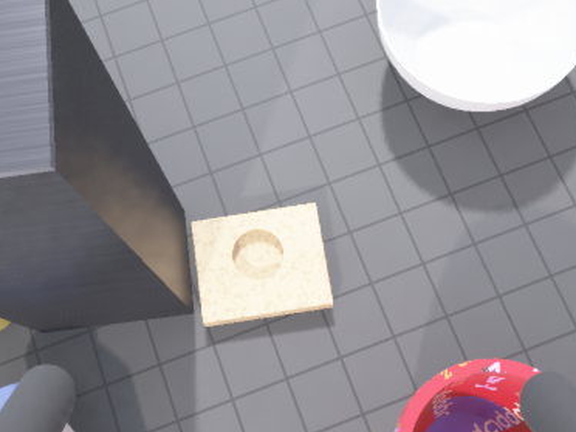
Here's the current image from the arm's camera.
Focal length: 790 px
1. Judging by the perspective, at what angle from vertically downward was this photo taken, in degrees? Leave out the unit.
15
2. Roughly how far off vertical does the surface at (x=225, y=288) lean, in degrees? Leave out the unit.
90
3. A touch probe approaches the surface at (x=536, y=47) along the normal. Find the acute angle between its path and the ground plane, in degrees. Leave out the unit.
38
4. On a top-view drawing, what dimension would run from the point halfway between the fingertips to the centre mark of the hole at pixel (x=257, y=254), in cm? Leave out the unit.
7
